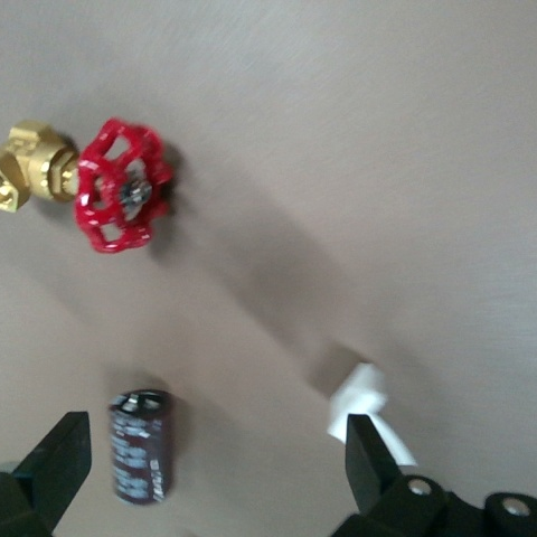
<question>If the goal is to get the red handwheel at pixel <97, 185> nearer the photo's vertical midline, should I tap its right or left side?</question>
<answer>left</answer>
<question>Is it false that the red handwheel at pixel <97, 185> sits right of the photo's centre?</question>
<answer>yes</answer>
